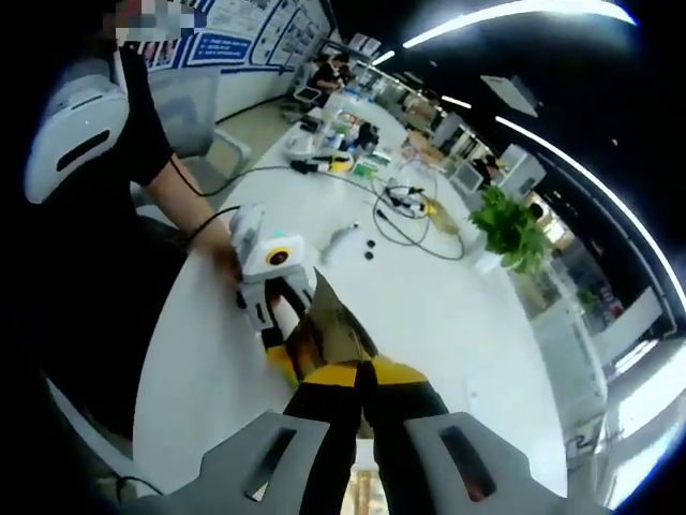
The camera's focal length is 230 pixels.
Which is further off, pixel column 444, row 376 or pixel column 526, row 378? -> pixel column 526, row 378
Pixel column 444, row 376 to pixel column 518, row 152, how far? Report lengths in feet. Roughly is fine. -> 17 feet
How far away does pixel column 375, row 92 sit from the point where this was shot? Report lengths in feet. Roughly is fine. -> 16 feet
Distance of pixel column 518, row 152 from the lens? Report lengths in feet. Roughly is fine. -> 12 feet
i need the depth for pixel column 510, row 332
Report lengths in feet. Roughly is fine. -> 2 feet
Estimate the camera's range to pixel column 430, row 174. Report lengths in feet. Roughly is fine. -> 5 feet
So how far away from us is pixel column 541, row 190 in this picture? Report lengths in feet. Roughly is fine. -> 12 feet
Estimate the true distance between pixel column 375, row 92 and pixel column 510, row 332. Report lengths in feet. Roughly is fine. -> 20 feet
